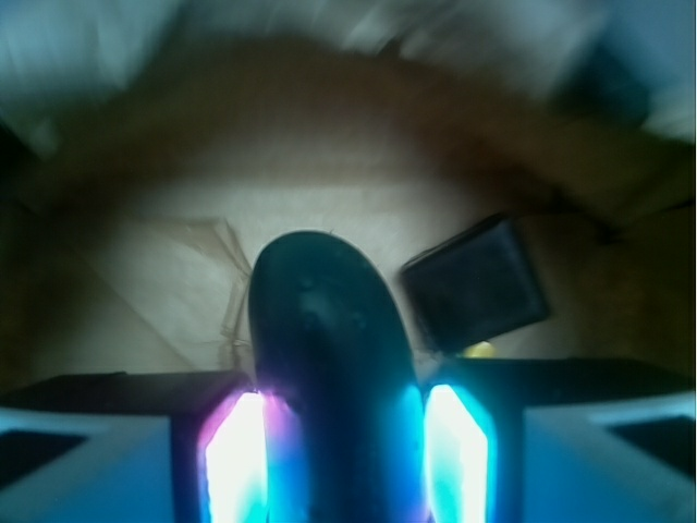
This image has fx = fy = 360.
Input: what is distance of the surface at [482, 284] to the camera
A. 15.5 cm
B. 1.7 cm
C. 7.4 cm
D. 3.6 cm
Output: A
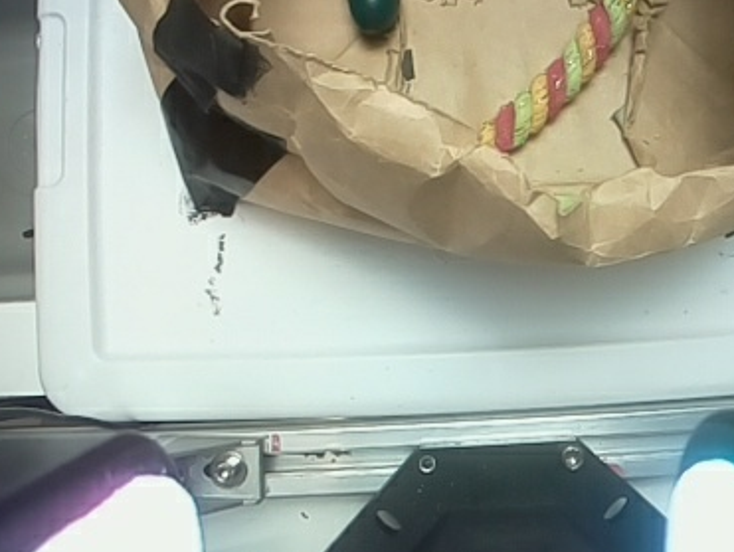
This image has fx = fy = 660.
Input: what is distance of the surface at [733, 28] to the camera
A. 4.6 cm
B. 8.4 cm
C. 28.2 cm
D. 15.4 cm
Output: C
